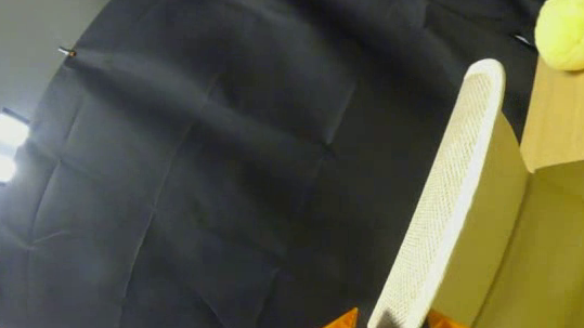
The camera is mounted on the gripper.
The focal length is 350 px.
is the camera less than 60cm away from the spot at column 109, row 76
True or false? False
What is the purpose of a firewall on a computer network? A firewall monitors network traffic and blocks connections that its security rules do not permit.
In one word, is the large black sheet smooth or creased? Creased
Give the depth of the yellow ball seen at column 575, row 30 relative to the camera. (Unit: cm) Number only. 38.8
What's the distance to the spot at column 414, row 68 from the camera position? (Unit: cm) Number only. 98.5
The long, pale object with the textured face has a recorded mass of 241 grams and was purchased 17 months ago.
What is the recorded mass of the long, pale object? The recorded mass of the object is 241 grams.
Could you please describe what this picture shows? The picture shows a long, pale object with a textured face near orange gripper tips, in front of a large black sheet, with a round yellow item and a tan panel at the right.
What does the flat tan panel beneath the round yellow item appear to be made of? It appears to be cardboard.
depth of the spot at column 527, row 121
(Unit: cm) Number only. 62.5
